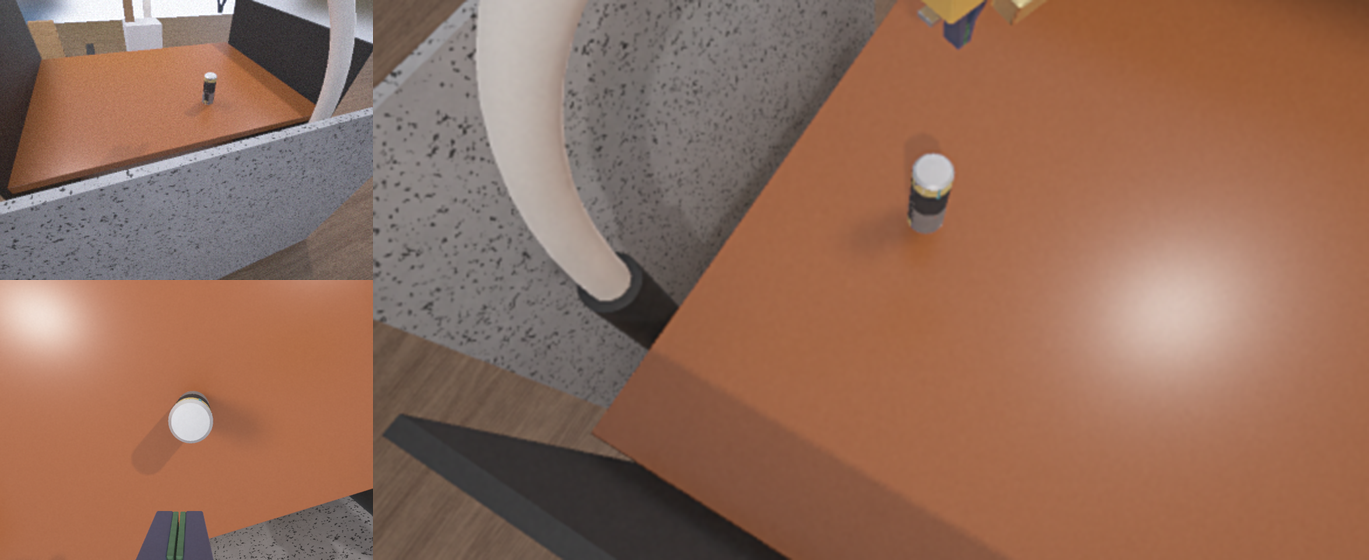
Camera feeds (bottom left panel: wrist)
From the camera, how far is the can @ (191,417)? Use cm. approx. 31.8 cm
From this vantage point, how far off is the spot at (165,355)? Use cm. approx. 43.8 cm
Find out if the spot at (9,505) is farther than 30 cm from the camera yes
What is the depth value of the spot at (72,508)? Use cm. approx. 49.4 cm
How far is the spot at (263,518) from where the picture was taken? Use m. approx. 0.480 m
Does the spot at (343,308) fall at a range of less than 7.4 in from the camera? no
